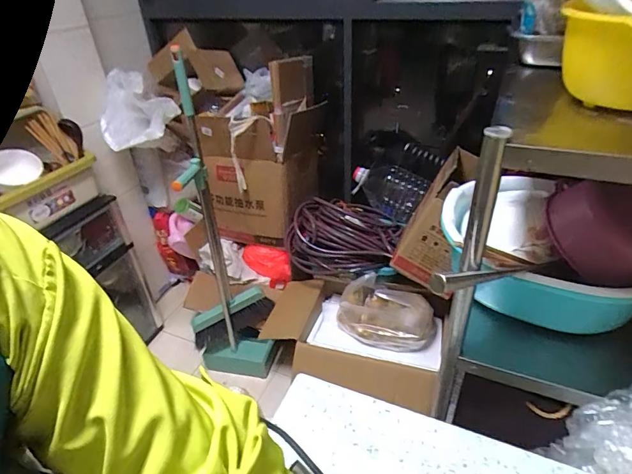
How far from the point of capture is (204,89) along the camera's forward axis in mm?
1529

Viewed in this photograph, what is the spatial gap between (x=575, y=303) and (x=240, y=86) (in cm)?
139.1

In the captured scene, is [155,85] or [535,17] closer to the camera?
[535,17]

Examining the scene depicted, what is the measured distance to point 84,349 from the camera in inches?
8.54

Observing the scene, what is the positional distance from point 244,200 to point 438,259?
0.756 m

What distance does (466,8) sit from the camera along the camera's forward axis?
41.88 inches

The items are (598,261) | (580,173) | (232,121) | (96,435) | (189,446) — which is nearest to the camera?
(96,435)

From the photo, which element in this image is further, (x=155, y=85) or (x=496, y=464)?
(x=155, y=85)

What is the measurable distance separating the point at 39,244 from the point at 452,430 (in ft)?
1.659

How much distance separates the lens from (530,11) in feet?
1.793

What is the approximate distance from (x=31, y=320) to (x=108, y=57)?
144.3cm

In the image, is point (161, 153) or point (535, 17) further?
point (161, 153)

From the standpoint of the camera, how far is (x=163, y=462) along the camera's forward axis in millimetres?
227

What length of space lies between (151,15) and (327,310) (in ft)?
4.412

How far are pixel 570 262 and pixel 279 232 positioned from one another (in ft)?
3.631

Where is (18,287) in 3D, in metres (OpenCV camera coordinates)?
(-0.146, 0.025, 0.198)

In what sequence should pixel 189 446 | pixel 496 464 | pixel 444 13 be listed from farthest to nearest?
1. pixel 444 13
2. pixel 496 464
3. pixel 189 446

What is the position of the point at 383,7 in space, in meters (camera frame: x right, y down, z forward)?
(0.198, -0.669, 1.177)

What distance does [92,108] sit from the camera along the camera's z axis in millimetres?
1312

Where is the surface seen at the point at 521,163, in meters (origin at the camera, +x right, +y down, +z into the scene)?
(0.196, -0.070, 0.384)

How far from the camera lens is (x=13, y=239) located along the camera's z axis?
0.701ft

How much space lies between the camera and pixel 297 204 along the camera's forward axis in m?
1.477

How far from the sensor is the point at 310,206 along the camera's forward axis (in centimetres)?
147.5
